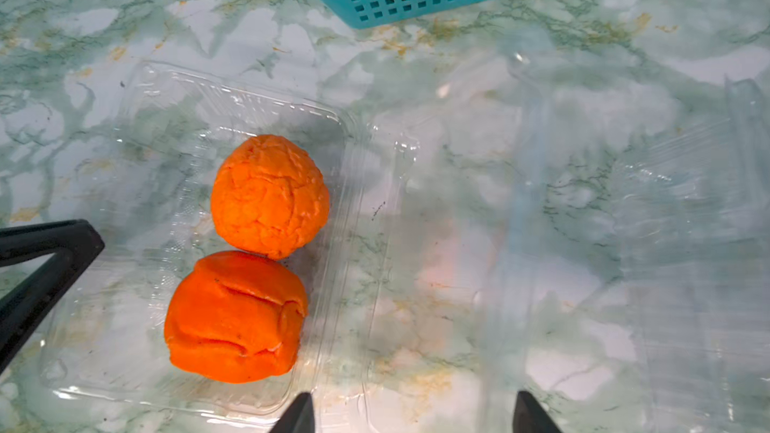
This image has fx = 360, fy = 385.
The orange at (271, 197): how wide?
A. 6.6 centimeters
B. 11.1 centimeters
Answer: A
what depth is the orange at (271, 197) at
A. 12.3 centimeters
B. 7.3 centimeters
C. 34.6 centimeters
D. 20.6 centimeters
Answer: D
